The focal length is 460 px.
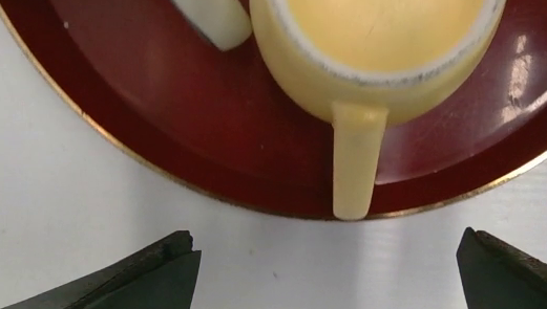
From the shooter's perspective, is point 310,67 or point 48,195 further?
point 48,195

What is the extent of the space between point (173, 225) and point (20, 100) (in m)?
0.09

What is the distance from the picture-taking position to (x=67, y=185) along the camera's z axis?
233mm

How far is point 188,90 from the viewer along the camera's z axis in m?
0.22

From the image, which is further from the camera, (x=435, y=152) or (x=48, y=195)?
(x=48, y=195)

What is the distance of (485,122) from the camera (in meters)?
0.20

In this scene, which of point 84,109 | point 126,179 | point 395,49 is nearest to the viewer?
point 395,49

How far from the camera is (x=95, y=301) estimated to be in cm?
9.1

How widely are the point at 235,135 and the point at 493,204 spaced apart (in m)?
0.13

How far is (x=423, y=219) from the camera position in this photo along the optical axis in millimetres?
211

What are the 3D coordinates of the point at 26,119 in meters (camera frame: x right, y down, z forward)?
(-0.114, -0.016, 0.232)

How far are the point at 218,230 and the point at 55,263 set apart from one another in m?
0.08

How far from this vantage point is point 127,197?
9.05 inches

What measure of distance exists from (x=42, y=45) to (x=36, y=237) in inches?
3.71

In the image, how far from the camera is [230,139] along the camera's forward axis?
0.22 metres

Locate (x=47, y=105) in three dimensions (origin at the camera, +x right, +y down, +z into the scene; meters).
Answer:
(-0.104, -0.022, 0.230)

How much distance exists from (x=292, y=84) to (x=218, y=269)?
13.3 cm

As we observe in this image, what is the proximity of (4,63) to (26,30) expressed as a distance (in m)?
0.04

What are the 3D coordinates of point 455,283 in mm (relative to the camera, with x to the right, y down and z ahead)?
(90, 64, 212)

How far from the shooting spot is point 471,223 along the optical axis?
0.21 metres

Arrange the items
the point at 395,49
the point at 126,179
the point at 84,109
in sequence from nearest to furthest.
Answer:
the point at 395,49, the point at 84,109, the point at 126,179

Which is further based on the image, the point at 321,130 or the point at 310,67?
the point at 321,130

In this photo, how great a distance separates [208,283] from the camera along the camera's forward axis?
0.23 metres
